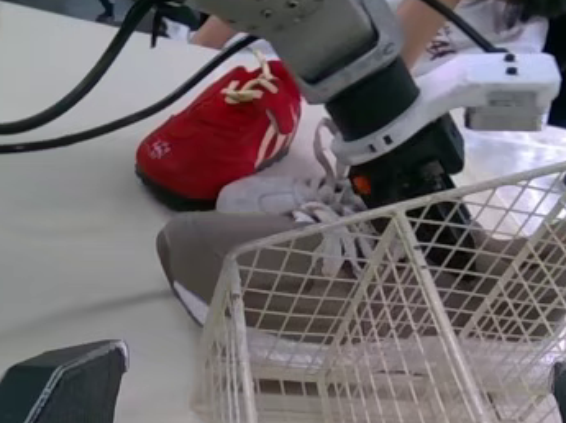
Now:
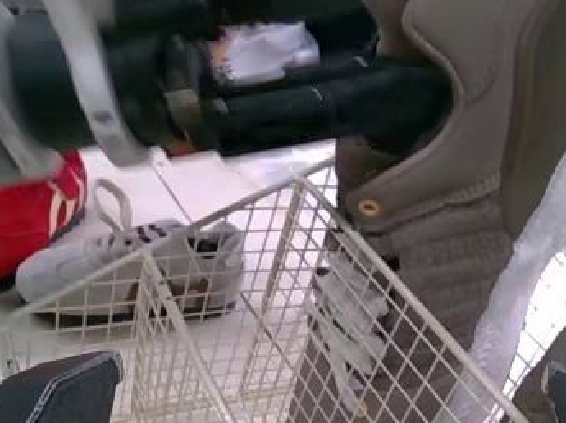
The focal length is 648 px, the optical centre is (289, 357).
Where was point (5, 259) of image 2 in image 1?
[210, 181]
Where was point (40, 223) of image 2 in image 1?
[250, 152]
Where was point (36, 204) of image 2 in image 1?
[252, 131]
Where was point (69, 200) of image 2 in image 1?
[281, 135]
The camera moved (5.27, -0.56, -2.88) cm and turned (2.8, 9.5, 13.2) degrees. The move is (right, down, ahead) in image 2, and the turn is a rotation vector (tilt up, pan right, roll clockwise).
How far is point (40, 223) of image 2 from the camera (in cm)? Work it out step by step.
In image 1: (250, 152)
Lens distortion: small
Corrected for the turn = (250, 152) rotated by (-2.8, -9.5, -13.2) degrees = (99, 208)
Parallax in x = 99 − 40 = 59 px
Pixels from centre = 99 − 289 = -190 px
Depth = (focal length × move right − pixels from centre × move ahead) ÷ parallax = (648 × 5.27 − (-190) × (-2.88)) ÷ 59 = (3414.96 − 547.2) ÷ 59 = 2867.76 ÷ 59 = 48.6 cm
